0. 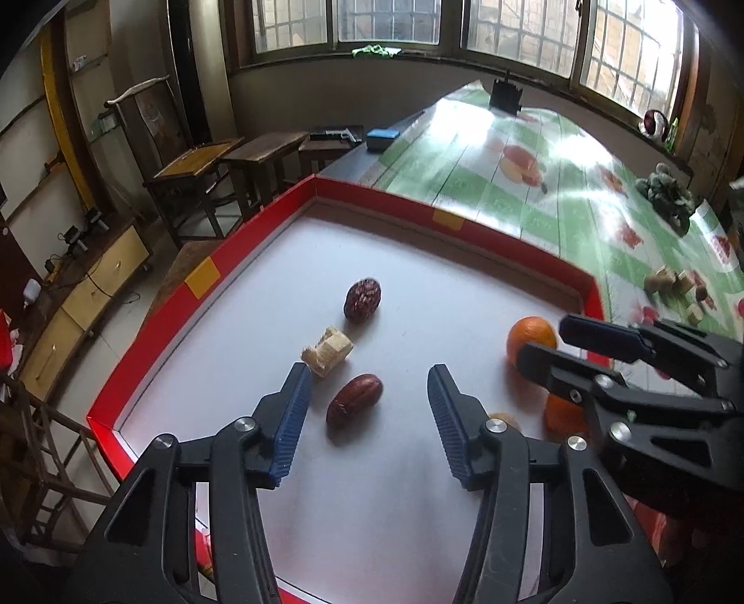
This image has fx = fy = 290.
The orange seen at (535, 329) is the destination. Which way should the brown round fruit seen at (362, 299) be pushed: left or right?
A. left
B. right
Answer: B.
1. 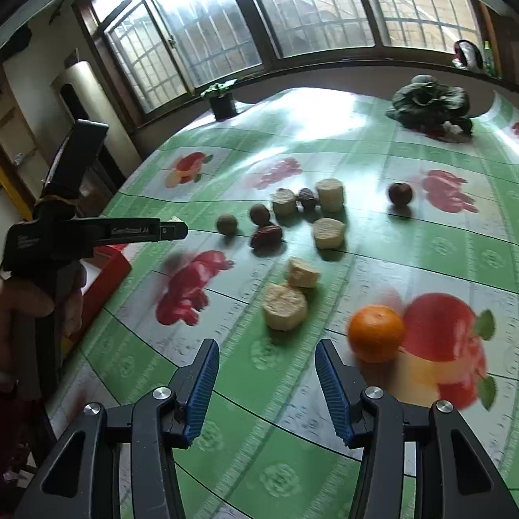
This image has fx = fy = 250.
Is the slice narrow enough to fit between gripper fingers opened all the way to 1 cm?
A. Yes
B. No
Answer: B.
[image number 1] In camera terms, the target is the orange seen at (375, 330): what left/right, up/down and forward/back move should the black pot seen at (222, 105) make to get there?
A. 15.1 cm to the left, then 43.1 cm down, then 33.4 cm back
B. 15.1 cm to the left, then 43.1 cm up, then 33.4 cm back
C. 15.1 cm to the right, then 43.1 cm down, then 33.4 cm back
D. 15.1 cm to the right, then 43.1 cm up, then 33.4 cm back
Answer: C.
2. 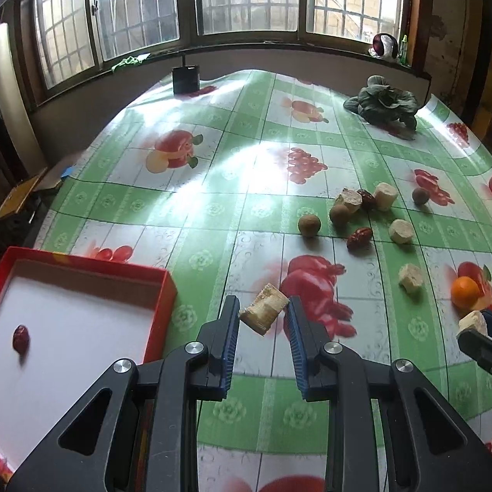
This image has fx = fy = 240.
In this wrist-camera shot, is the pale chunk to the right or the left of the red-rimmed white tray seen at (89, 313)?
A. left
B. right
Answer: B.
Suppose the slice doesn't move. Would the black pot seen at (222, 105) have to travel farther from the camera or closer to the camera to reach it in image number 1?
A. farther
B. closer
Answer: B.
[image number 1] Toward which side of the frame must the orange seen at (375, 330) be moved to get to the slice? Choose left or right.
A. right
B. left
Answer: B.
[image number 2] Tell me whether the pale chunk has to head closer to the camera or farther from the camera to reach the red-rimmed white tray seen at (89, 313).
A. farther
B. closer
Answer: A.
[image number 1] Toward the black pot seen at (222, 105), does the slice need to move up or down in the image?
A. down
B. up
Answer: B.
